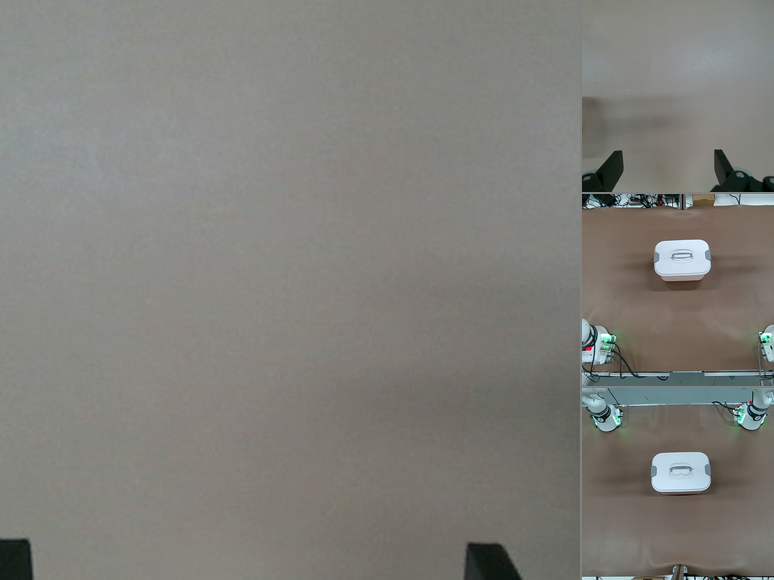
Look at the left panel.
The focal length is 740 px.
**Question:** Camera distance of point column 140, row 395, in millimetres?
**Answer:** 619

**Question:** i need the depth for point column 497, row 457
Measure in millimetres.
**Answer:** 620

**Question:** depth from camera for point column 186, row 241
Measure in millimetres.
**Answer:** 604

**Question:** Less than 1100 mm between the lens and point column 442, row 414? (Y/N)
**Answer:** Y

